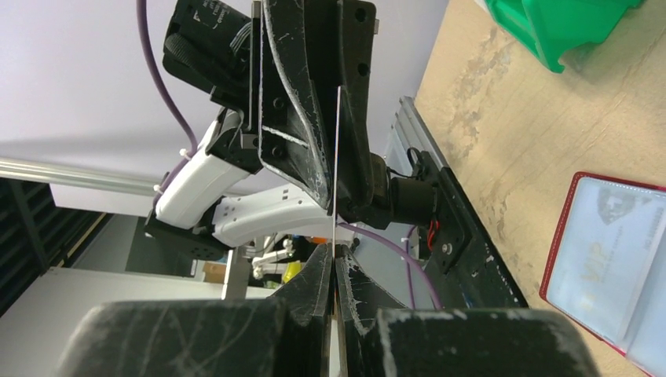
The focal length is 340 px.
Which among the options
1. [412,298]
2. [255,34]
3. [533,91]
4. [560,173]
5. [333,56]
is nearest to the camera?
[333,56]

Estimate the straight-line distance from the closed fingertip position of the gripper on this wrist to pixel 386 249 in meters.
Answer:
0.545

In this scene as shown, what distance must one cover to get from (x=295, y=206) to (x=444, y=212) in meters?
0.194

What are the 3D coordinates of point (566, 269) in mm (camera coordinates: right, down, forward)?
(162, 55, 241)

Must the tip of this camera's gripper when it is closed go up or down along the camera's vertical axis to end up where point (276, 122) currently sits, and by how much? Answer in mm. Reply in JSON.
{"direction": "up", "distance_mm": 69}

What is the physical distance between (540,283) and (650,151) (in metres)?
0.126

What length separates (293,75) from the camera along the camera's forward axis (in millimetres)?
179

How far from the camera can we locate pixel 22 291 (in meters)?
2.168

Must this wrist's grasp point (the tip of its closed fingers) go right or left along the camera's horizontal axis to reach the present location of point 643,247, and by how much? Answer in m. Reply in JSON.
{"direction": "right", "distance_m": 0.176}

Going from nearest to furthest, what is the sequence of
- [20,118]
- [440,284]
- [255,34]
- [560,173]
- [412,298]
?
1. [255,34]
2. [560,173]
3. [440,284]
4. [412,298]
5. [20,118]

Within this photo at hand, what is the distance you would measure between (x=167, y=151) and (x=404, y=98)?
0.517 m

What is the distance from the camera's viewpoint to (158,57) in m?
0.600

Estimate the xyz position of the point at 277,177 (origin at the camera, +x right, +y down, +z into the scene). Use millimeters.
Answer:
(-135, -36, 750)

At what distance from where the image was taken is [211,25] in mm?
250

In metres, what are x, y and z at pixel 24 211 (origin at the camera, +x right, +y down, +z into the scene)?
(-1.912, 0.112, 2.046)

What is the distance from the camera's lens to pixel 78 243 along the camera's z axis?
7.990ft

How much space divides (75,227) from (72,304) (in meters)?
0.574

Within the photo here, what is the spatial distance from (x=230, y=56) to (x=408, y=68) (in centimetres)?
46.6

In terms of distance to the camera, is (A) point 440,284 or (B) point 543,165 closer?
(B) point 543,165

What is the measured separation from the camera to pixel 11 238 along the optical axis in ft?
6.793

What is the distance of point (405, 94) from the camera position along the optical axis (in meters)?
0.685

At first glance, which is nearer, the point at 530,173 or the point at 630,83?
the point at 630,83

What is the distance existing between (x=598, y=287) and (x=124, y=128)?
806mm

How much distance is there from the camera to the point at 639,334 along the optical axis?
189 mm

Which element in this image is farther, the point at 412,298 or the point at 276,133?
the point at 412,298

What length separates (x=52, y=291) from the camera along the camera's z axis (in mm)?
2210

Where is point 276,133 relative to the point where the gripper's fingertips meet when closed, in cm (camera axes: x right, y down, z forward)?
(-3.7, -6.2, 5.9)
